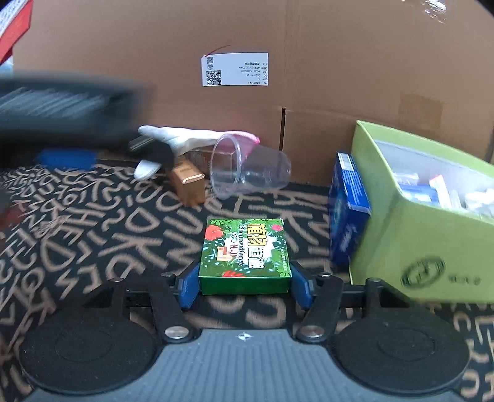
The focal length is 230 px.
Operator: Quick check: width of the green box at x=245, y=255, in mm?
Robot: 51 millimetres
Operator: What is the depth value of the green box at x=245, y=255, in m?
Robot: 0.132 metres
